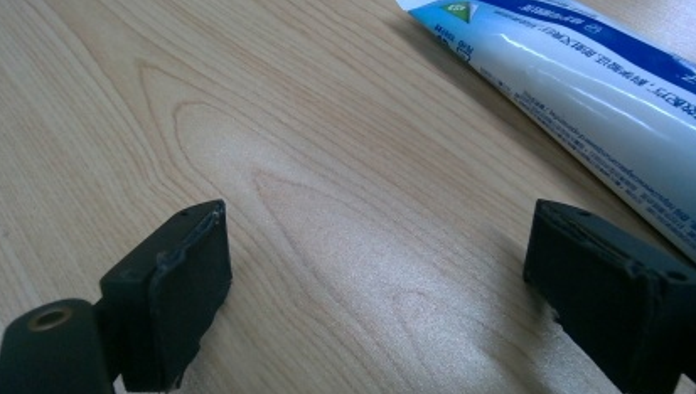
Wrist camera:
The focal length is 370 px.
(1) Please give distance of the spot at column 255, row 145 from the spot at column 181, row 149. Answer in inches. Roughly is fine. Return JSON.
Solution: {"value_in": 1}
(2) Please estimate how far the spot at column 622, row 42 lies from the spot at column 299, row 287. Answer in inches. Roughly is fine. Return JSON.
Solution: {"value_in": 5}
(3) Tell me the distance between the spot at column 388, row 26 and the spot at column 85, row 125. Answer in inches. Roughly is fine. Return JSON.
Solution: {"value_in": 5}
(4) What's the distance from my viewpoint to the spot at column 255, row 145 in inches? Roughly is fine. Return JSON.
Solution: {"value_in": 5}
